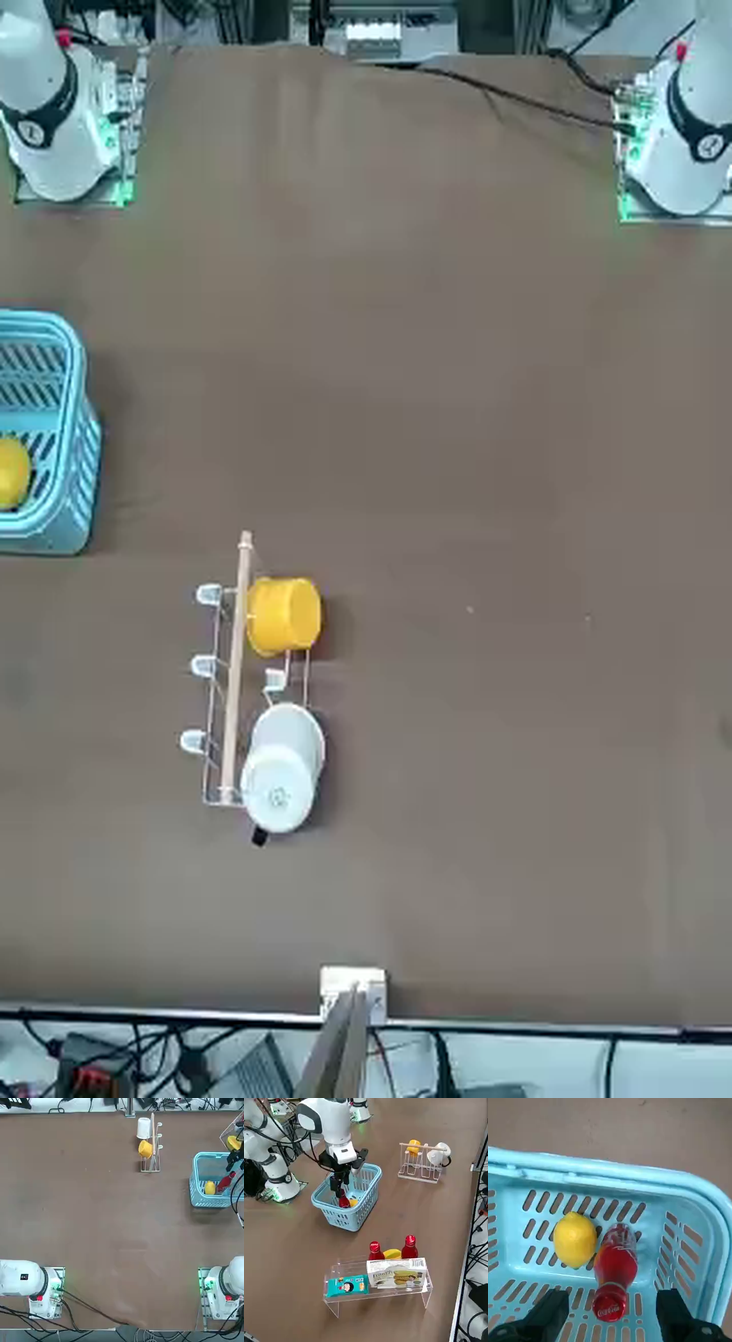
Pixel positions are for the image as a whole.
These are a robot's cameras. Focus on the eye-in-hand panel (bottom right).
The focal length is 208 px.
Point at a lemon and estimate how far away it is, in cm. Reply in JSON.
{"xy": [576, 1239], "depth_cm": 28.8}
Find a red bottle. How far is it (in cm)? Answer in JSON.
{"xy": [615, 1269], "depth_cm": 21.0}
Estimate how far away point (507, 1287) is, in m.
0.326
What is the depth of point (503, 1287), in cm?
32.3
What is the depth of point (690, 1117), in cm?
29.8
